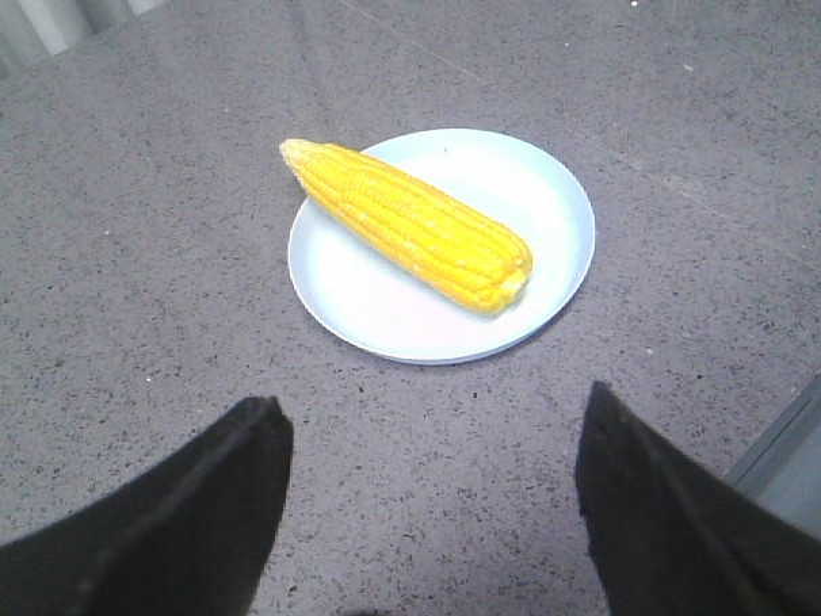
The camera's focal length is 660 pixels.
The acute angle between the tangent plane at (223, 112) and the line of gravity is 90 deg.
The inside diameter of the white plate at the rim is 17.6 centimetres.
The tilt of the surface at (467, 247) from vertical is 83 deg.
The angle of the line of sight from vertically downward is 38 deg.
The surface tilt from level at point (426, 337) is 6 deg.
